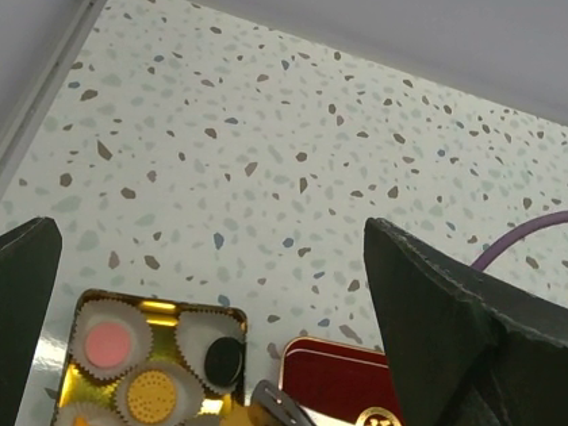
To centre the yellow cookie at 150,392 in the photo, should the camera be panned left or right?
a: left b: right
a: left

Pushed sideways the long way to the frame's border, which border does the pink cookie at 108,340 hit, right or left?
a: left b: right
b: right

